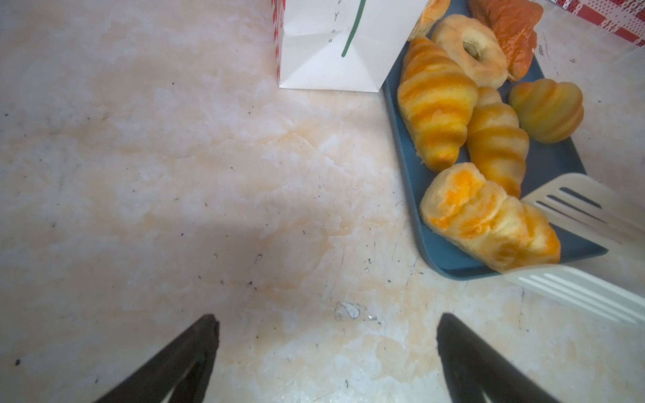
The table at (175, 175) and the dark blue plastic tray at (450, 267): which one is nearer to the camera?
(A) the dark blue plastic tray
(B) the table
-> B
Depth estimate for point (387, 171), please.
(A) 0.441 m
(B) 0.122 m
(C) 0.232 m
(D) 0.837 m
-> C
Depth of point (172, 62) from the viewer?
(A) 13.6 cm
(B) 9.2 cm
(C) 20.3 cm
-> C
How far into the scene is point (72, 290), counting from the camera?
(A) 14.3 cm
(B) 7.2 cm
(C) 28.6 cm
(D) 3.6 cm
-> A
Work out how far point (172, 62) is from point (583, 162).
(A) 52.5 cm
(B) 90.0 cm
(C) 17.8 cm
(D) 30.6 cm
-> A
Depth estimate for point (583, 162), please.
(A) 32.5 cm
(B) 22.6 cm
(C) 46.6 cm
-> A
